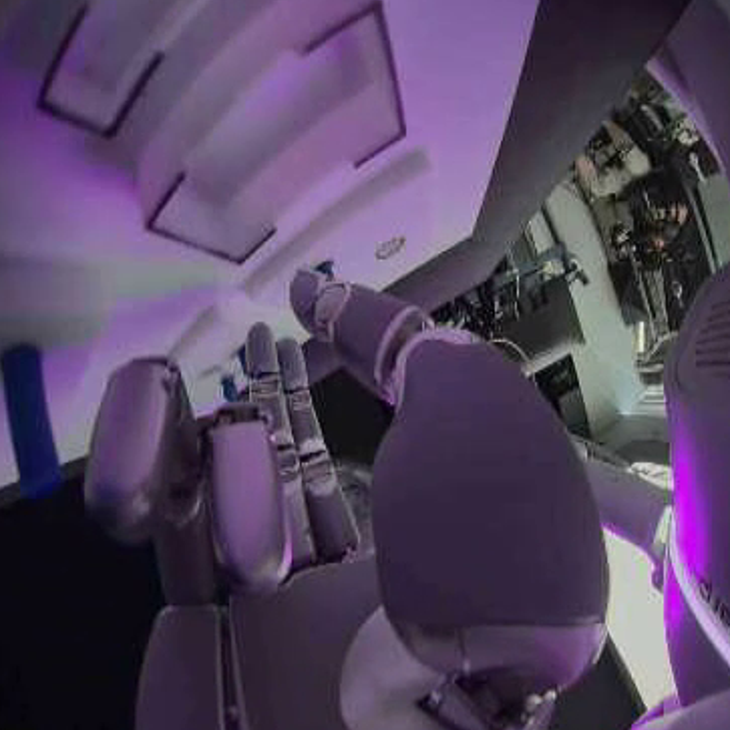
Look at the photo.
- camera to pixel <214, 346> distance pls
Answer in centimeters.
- about 17.6 cm
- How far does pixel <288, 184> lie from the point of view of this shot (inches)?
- about 2.9 in
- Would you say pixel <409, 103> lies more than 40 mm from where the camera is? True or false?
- true
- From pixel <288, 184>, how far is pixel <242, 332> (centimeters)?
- about 12.7 cm
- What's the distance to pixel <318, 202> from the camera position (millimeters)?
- about 113 mm
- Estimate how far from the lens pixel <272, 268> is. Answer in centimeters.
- about 13.6 cm
